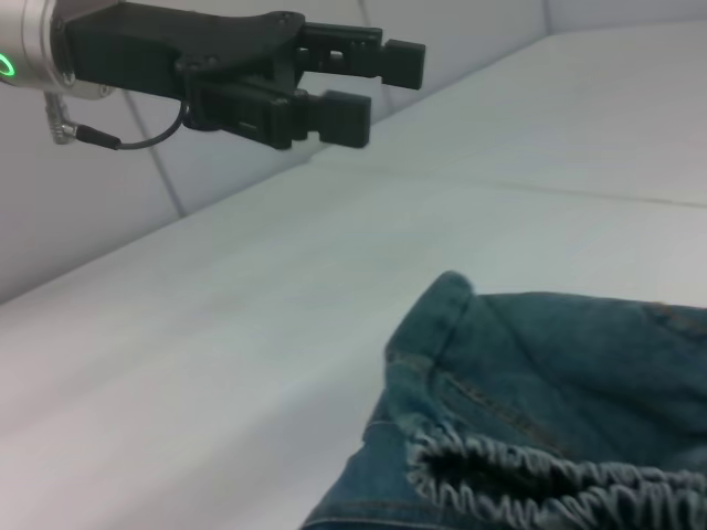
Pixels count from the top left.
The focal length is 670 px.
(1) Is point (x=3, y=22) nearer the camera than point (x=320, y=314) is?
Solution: Yes
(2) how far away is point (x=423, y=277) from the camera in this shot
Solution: Approximately 555 millimeters
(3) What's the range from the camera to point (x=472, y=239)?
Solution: Approximately 593 millimeters
